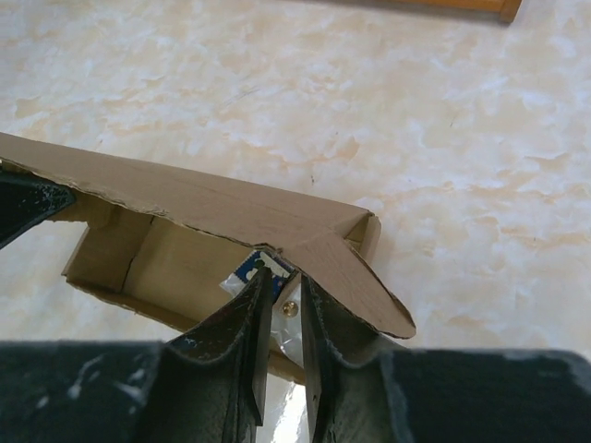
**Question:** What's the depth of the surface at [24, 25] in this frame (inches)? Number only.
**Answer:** 17.5

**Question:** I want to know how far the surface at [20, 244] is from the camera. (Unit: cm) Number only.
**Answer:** 31.3

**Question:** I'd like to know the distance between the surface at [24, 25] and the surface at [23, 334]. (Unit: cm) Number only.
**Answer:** 39.3

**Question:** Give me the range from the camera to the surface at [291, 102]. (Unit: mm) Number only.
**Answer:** 313

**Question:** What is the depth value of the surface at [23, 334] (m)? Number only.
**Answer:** 0.278

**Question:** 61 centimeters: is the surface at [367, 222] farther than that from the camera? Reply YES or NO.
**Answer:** NO

